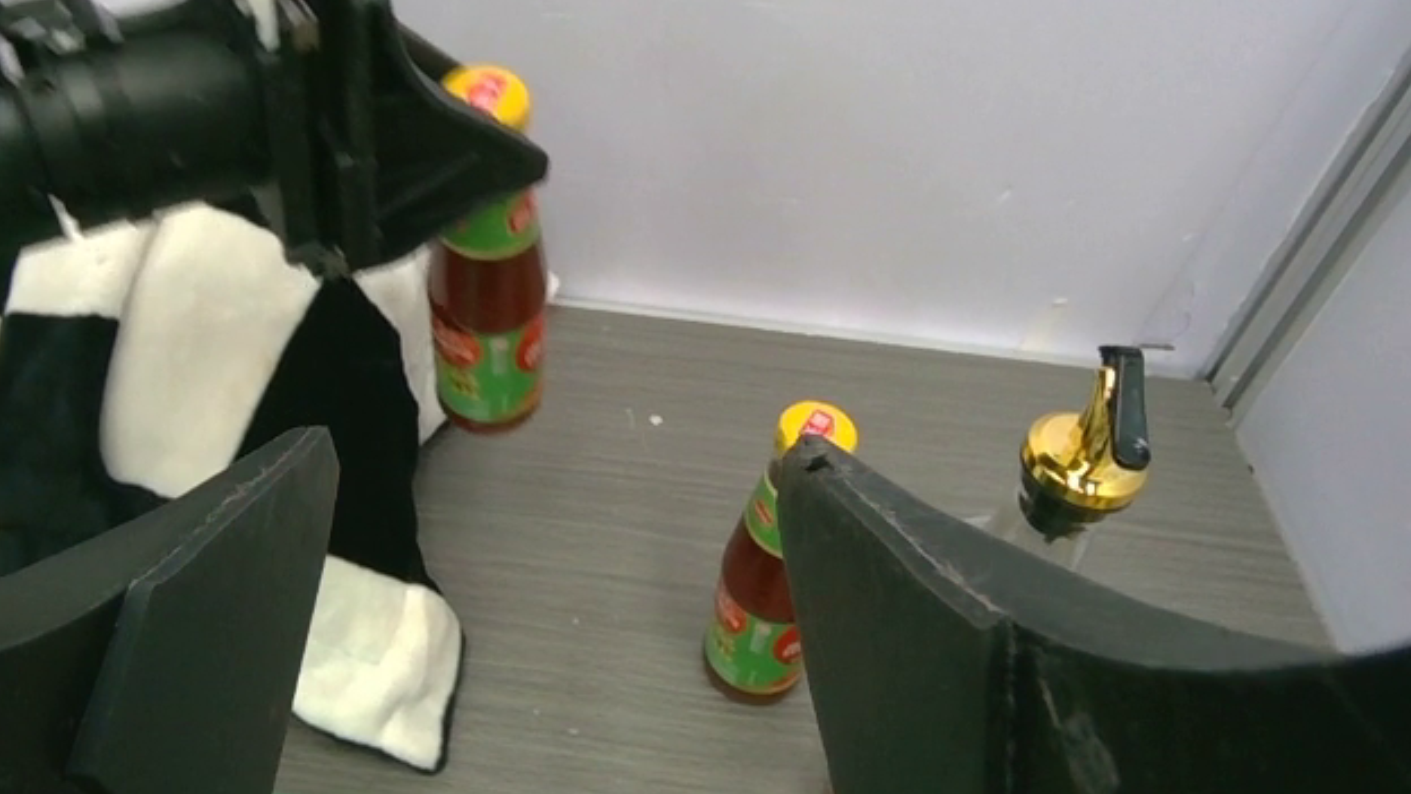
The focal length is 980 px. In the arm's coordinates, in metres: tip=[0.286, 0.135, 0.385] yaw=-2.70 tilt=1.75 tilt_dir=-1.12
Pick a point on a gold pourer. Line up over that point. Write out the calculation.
Gold pourer: at (1079, 449)
Spot straight below the gripper: below the image
Offset right in the image ≈ 0.160 m
Offset up in the image ≈ 0.102 m
Image right, in the arm's axes = (cos(yaw), sin(yaw)) = (cos(-2.70), sin(-2.70)) = (-0.904, -0.427)
Image up, in the arm's axes = (-sin(yaw), cos(yaw)) = (0.427, -0.904)
Move = offset right × image right + offset up × image up = 0.160 × (-0.904, -0.427) + 0.102 × (0.427, -0.904) = (-0.101, -0.161) m
New position = tip + move = (0.286, 0.135) + (-0.101, -0.161) = (0.185, -0.026) m
Distance to move = √((-0.101)² + (-0.161)²) = 0.190 m
Lined up before moving (within 0.02 m)? 0.190 ≥ 0.02, so no
